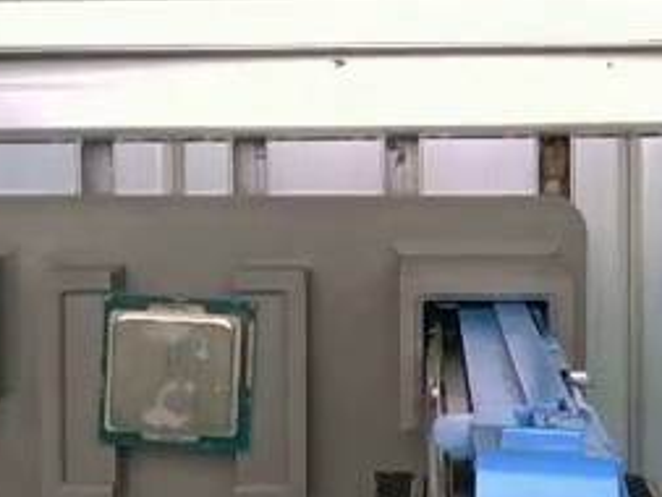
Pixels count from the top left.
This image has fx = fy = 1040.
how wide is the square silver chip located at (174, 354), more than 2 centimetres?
Yes
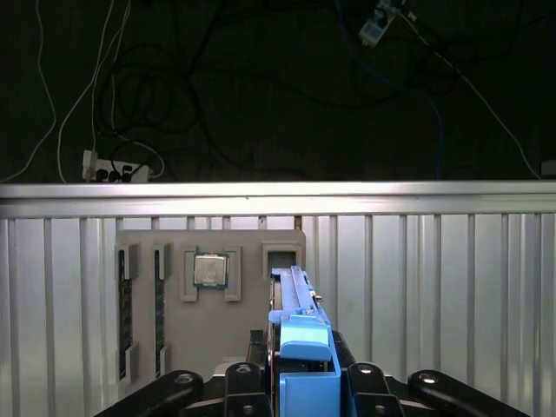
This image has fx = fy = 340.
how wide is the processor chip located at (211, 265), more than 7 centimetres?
No
